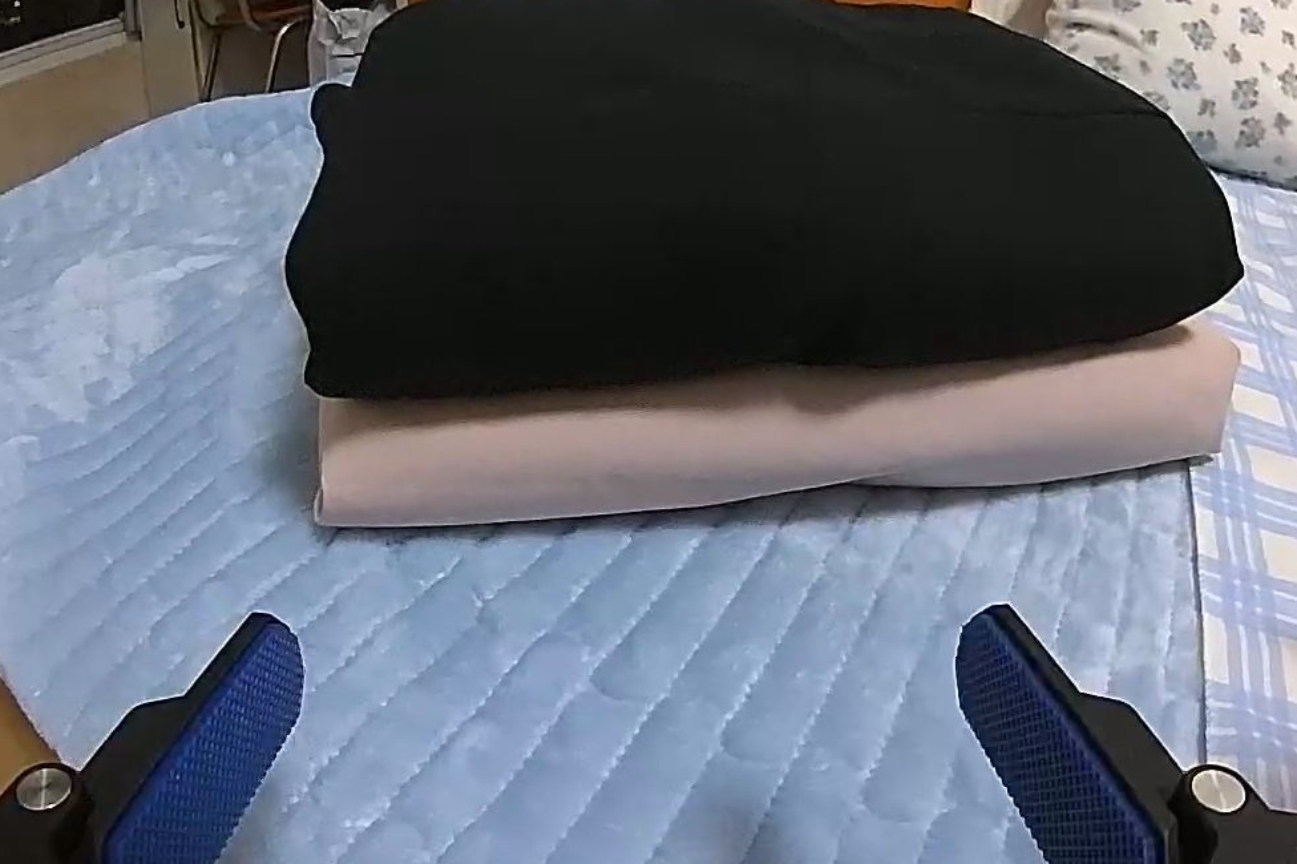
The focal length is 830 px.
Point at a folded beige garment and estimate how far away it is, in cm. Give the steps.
Position in the image: (775, 439)
Edge pixels: (772, 372), (782, 493)
Apparent size = √((782 − 772)² + (493 − 372)²) = 121 px
True size ≈ 3.4 cm
Depth = focal length × true size ÷ apparent size = 830 × 3.4 ÷ 121 = 23.3 cm
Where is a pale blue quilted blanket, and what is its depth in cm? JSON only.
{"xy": [615, 778], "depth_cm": 16.0}
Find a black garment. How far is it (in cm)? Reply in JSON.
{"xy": [748, 193], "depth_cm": 19.1}
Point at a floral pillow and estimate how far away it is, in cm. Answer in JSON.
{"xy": [1200, 27], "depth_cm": 66.9}
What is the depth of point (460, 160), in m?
0.191
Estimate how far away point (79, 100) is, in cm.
184.7
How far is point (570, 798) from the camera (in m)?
0.155
